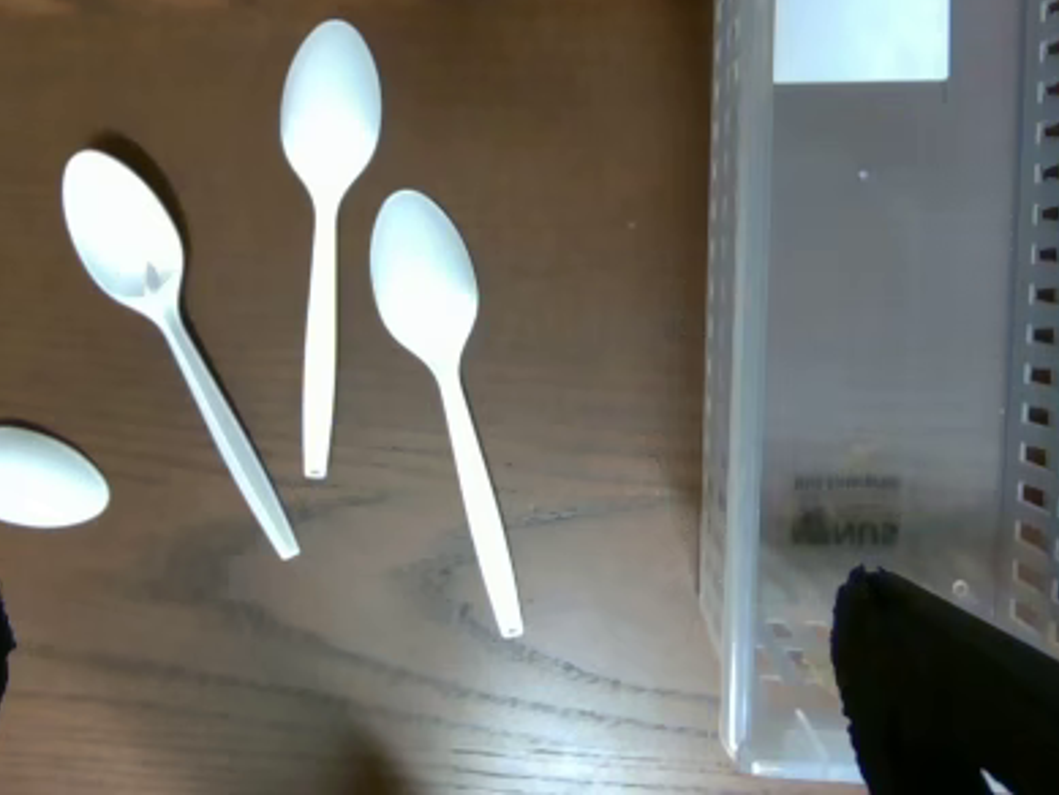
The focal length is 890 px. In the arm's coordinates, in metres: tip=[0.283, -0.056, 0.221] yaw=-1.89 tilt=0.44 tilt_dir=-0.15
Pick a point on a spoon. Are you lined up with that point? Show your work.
Spoon: pixel (126, 240)
Spot straight below the gripper: (455, 387)
Offset right in the picture: about -0.121 m
Offset up in the picture: about 0.052 m
Picture right, in the arm's axes = (cos(yaw), sin(yaw)) = (cos(-1.89), sin(-1.89)) = (-0.314, -0.949)
Picture up, in the arm's axes = (-sin(yaw), cos(yaw)) = (0.949, -0.314)
Move = offset right * picture right + offset up * picture up = -0.121 * (-0.314, -0.949) + 0.052 * (0.949, -0.314) = (0.087, 0.099) m
New position = tip + move = (0.283, -0.056) + (0.087, 0.099) = (0.370, 0.043) m
Distance to move = sqrt(0.087^2 + 0.099^2) = 0.132 m
Lined up (within 0.02 m)? 0.132 >= 0.02, so no
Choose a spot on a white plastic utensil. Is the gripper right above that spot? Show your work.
White plastic utensil: pixel (25, 477)
Spot straight below the gripper: (455, 387)
Offset right in the picture: about -0.165 m
Offset up in the picture: about -0.040 m
Picture right, in the arm's axes = (cos(yaw), sin(yaw)) = (cos(-1.89), sin(-1.89)) = (-0.314, -0.949)
Picture up, in the arm's axes = (-sin(yaw), cos(yaw)) = (0.949, -0.314)
Move = offset right * picture right + offset up * picture up = -0.165 * (-0.314, -0.949) + (-0.040) * (0.949, -0.314) = (0.014, 0.169) m
New position = tip + move = (0.283, -0.056) + (0.014, 0.169) = (0.297, 0.113) m
Distance to move = sqrt(0.014^2 + 0.169^2) = 0.170 m
Lined up (within 0.02 m)? 0.170 >= 0.02, so no
